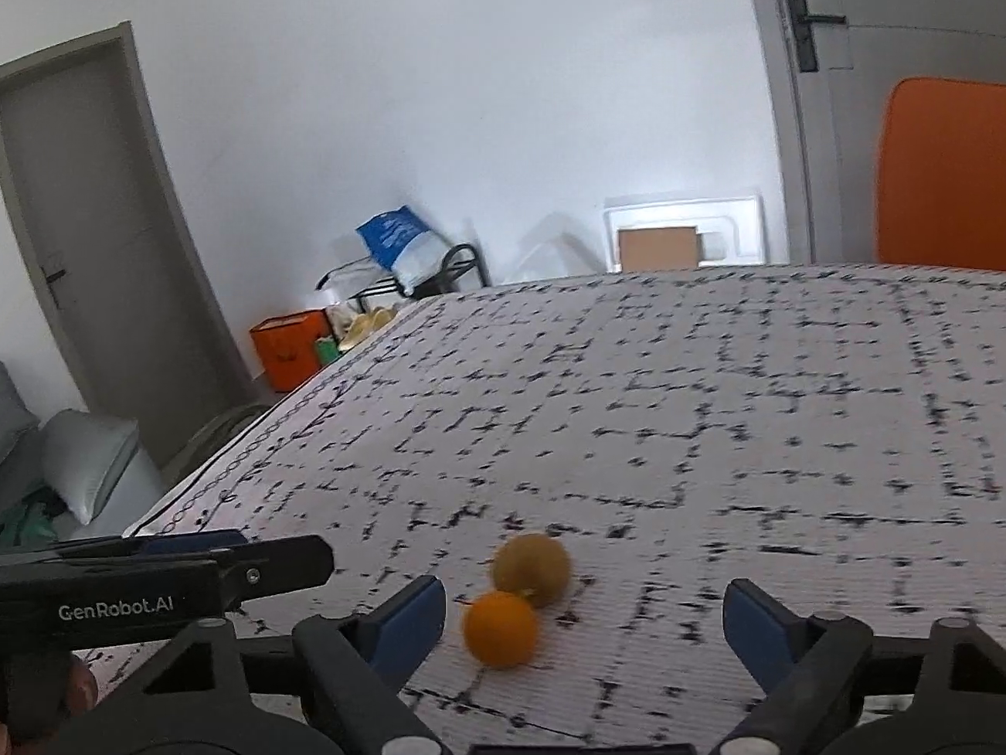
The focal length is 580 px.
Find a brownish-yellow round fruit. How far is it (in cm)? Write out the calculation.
Pixel: (531, 567)
Endpoints: (496, 551), (569, 583)
Span in pixels = sqrt((569 - 496)^2 + (583 - 551)^2) = 80 px
True span: about 2.8 cm
Distance from the camera = focal length * true span / span in pixels = 580 * 2.8 / 80 = 20.3 cm
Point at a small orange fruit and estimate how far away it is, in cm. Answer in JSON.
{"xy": [501, 629], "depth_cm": 17.2}
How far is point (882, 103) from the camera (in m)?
1.16
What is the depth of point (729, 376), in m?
0.29
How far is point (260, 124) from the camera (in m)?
1.77
